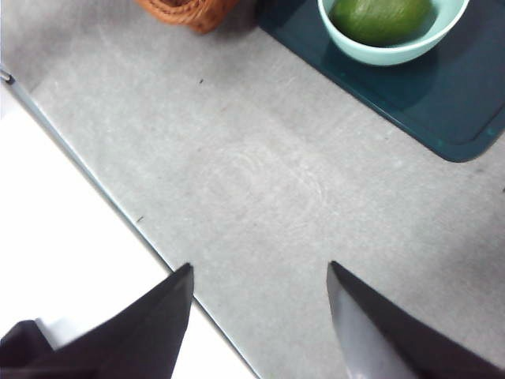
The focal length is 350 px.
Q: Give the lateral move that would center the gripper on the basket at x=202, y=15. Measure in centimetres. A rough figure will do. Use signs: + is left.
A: 5
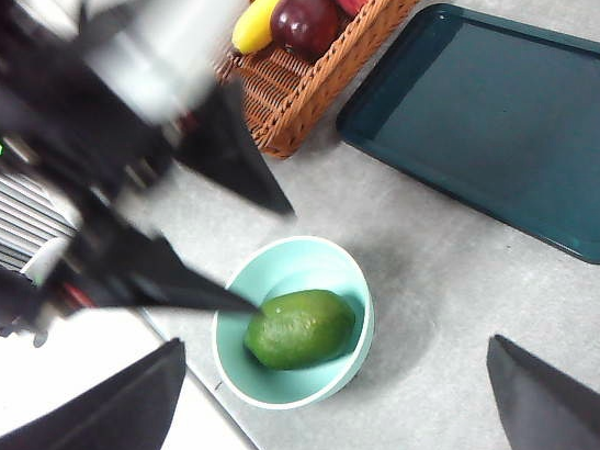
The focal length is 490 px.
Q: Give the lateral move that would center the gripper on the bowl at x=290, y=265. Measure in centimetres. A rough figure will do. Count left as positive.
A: 4
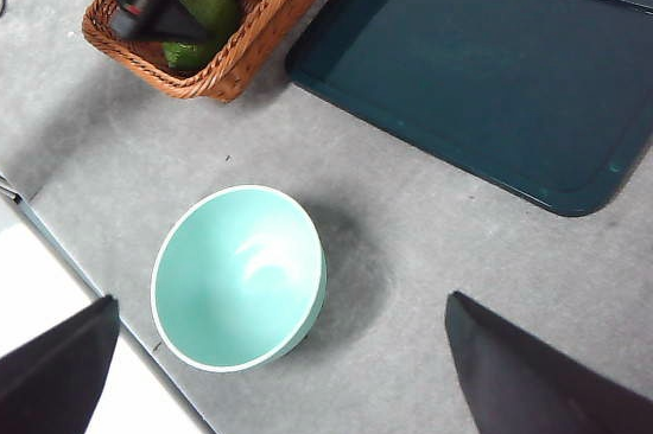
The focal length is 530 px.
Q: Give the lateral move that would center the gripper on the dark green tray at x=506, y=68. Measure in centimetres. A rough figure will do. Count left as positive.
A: -16
